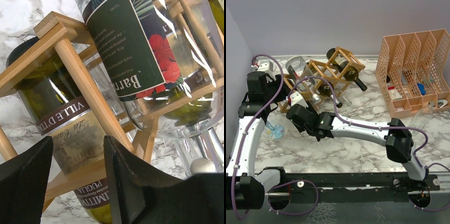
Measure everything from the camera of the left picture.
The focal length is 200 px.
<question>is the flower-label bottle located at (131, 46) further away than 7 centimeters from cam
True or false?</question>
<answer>true</answer>
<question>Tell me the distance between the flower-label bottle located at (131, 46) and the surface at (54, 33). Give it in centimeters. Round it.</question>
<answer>6 centimeters</answer>
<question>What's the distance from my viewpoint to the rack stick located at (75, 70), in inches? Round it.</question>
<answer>6 inches</answer>
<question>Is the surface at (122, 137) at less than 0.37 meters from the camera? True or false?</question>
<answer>true</answer>
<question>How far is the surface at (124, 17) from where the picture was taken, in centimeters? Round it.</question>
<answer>15 centimeters</answer>
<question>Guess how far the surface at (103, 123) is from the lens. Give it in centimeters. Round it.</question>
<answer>16 centimeters</answer>
